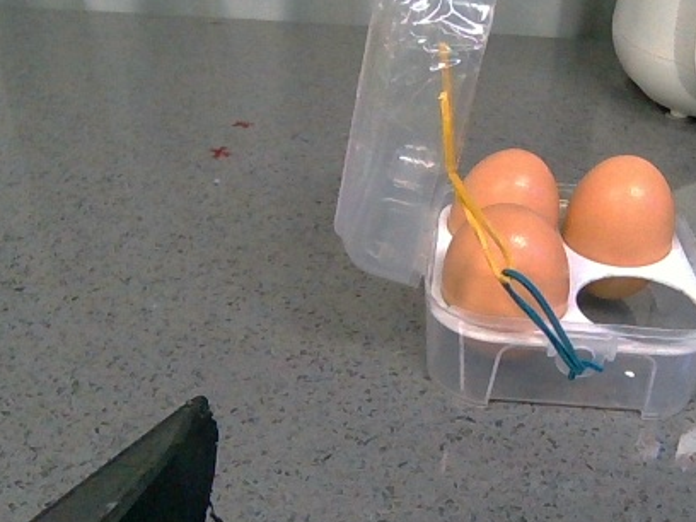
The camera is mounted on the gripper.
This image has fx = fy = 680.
Say how far the tool tip is from the box located at (650, 338). (in cm) Leave out the unit. -> 12.5
Work out how far the gripper fingertips are from the egg located at (621, 214). (in cm) Leave out the unit. -> 16.7
